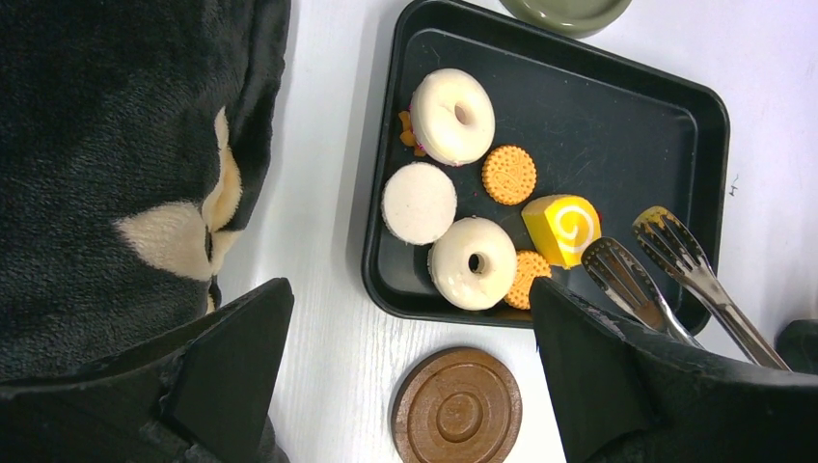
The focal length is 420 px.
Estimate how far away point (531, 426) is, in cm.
36.0
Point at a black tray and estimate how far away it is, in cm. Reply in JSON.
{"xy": [620, 127], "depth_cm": 39.0}
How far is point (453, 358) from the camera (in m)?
0.326
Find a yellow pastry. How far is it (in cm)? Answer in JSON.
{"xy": [560, 217], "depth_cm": 32.7}
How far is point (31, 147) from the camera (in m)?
0.109
